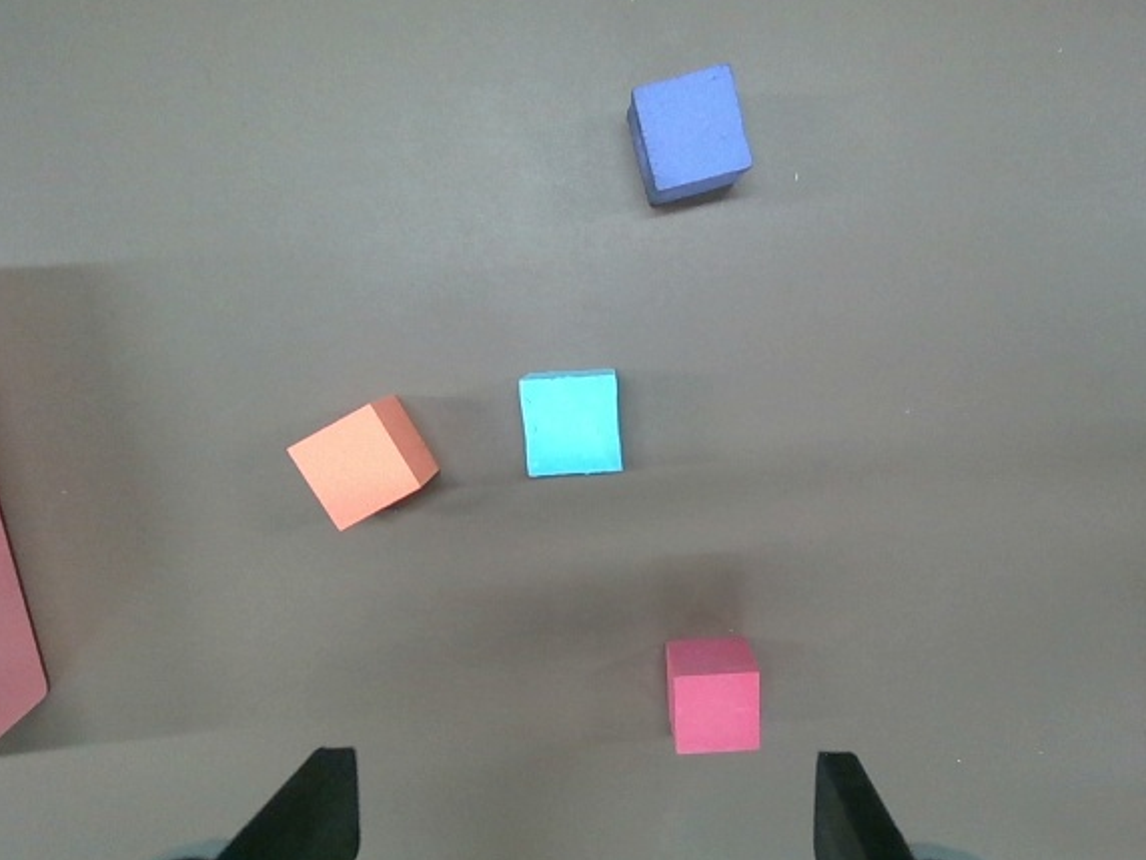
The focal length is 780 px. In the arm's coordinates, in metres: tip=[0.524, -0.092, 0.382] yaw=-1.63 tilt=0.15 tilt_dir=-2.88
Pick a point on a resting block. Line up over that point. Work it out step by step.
Resting block: pixel (684, 117)
Where the gripper would land: (596, 454)
Gap right in the image ≈ 0.058 m
Gap up in the image ≈ 0.196 m
Image right, in the arm's axes = (cos(yaw), sin(yaw)) = (cos(-1.63), sin(-1.63)) = (-0.059, -0.998)
Image up, in the arm's axes = (-sin(yaw), cos(yaw)) = (0.998, -0.059)
Move = gap right × image right + gap up × image up = 0.058 × (-0.059, -0.998) + 0.196 × (0.998, -0.059) = (0.192, -0.069) m
Goal = tip + move = (0.524, -0.092) + (0.192, -0.069) = (0.716, -0.161) m
Distance to move = √(0.192² + (-0.069)²) = 0.204 m
Lined up before the move (within 0.02 m)? 0.204 ≥ 0.02, so no
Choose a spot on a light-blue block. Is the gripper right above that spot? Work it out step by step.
Light-blue block: pixel (567, 405)
Where the gripper would land: (596, 454)
Gap right in the image ≈ -0.016 m
Gap up in the image ≈ 0.031 m
Image right, in the arm's axes = (cos(yaw), sin(yaw)) = (cos(-1.63), sin(-1.63)) = (-0.059, -0.998)
Image up, in the arm's axes = (-sin(yaw), cos(yaw)) = (0.998, -0.059)
Move = gap right × image right + gap up × image up = -0.016 × (-0.059, -0.998) + 0.031 × (0.998, -0.059) = (0.032, 0.014) m
Goal = tip + move = (0.524, -0.092) + (0.032, 0.014) = (0.556, -0.078) m
Distance to move = √(0.032² + 0.014²) = 0.035 m
Lined up (within 0.02 m)? 0.035 ≥ 0.02, so no
